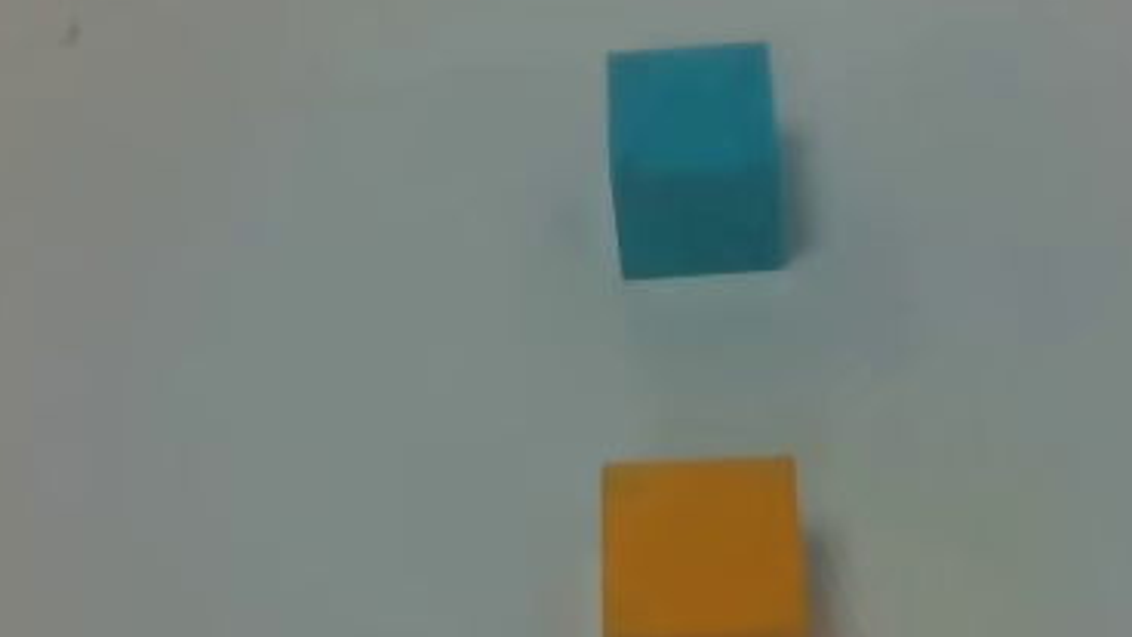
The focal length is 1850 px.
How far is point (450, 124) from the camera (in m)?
0.500
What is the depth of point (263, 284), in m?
0.467
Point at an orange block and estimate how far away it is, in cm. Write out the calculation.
Location: (705, 589)
Opposite edges: (605, 594), (808, 586)
Apparent size = sqrt((808 - 605)**2 + (594 - 586)**2) = 203 px
Real size ~ 4.0 cm
Depth = focal length * real size / apparent size = 1850 * 4.0 / 203 = 36.5 cm
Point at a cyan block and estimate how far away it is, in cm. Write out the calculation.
Location: (696, 158)
Opposite edges: (690, 46), (705, 276)
Apparent size = sqrt((705 - 690)**2 + (276 - 46)**2) = 230 px
Real size ~ 5.6 cm
Depth = focal length * real size / apparent size = 1850 * 5.6 / 230 = 45.0 cm
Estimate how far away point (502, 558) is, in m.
0.412
